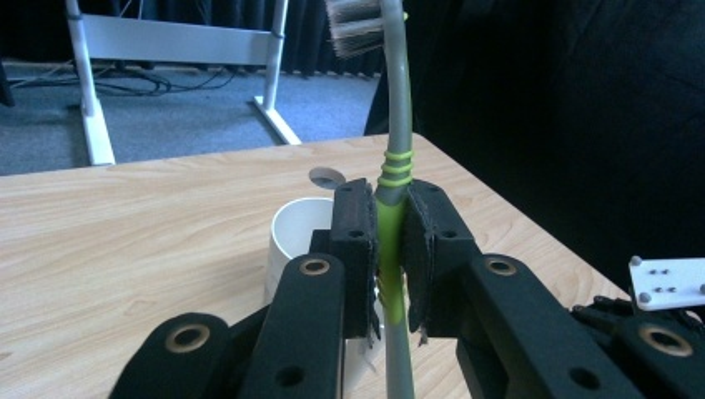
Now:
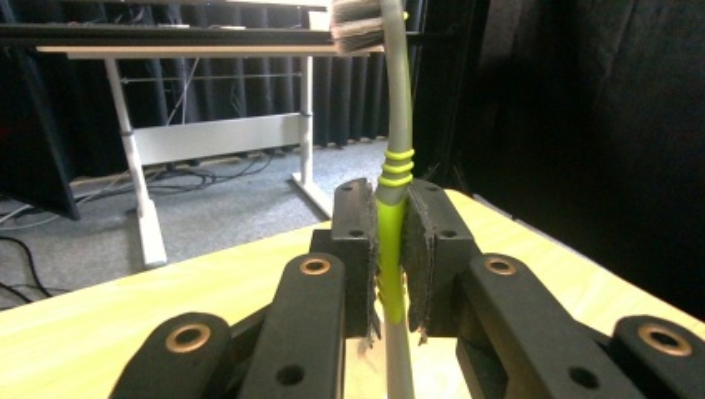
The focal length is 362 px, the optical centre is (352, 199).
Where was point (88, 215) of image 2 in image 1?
[21, 103]
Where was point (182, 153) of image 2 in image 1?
[135, 52]
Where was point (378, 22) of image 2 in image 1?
moved
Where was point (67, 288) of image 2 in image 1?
[2, 174]
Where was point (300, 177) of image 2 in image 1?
[262, 100]
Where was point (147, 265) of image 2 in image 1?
[93, 164]
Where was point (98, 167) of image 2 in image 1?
[34, 50]
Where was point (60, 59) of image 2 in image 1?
out of view
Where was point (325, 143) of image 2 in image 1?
[290, 70]
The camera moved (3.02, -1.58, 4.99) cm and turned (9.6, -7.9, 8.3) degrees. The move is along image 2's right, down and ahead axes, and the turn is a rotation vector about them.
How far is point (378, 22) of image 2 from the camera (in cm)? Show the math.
In image 1: it moved, so can't triangulate
Depth by eye ≈ 9.2 cm
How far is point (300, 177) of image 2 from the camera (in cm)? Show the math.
In image 1: (262, 100)
Lens distortion: small
With the camera's turn undone = (262, 100) rotated by (-9.6, 7.9, -8.3) degrees = (307, 174)
Parallax in x = 307 - 300 = 7 px, too small to triangulate
Depth by eye ≈ 197.0 cm
